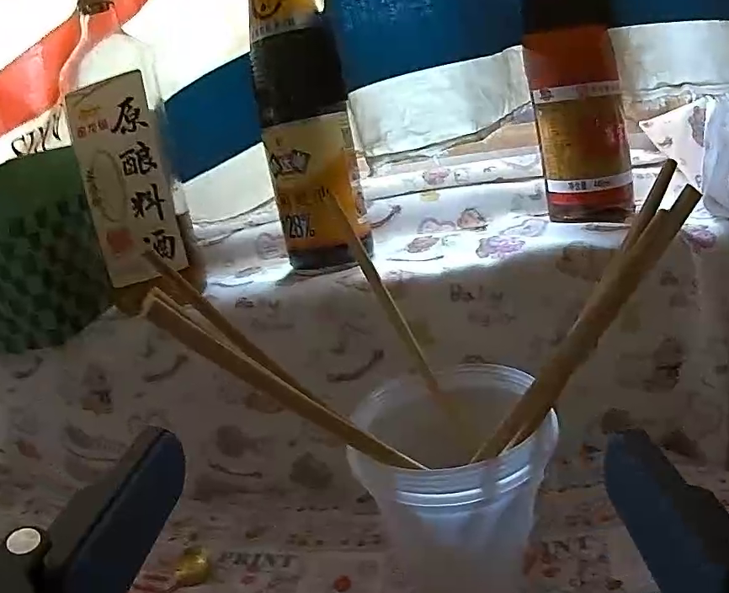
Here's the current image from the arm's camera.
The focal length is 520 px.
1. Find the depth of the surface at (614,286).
Along the camera's viewing axis, the surface at (614,286) is 17.4 cm out.
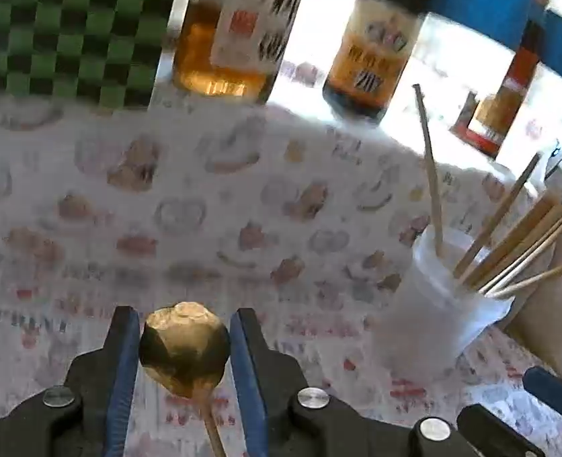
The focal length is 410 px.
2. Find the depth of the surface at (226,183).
Along the camera's viewing axis, the surface at (226,183) is 27.7 cm out.
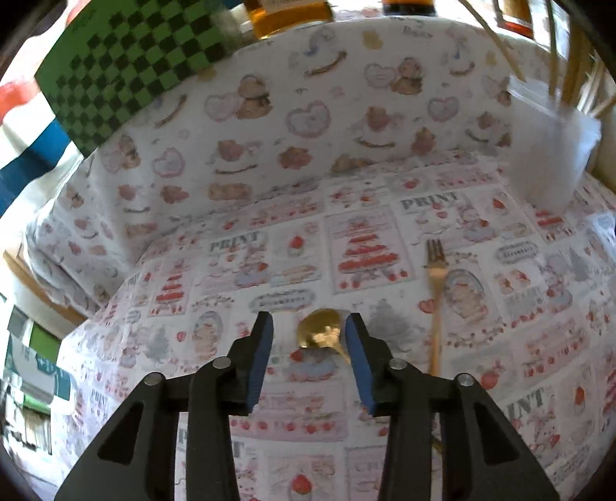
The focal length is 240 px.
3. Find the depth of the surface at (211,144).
Along the camera's viewing axis, the surface at (211,144) is 17.7 cm out.
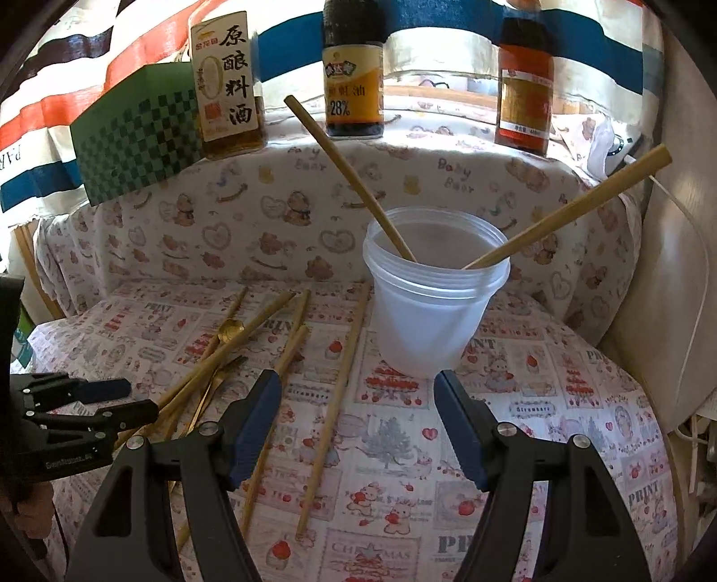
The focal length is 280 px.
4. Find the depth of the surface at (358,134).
Along the camera's viewing axis, the surface at (358,134) is 22.6 cm out.
